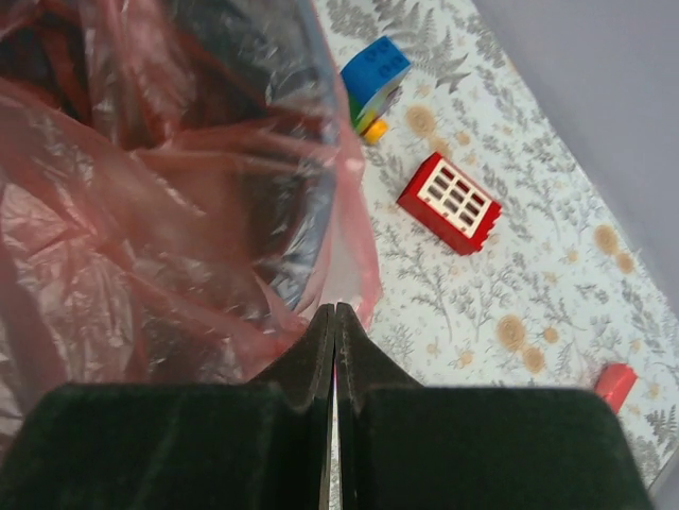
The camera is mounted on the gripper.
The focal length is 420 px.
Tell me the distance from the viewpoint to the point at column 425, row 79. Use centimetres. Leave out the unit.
50.0
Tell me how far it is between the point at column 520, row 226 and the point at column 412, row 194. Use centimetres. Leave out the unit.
16.3
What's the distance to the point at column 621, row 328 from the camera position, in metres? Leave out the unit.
0.515
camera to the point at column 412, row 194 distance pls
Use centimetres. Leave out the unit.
42.5
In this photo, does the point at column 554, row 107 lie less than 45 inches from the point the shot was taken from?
Yes
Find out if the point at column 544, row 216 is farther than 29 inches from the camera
No
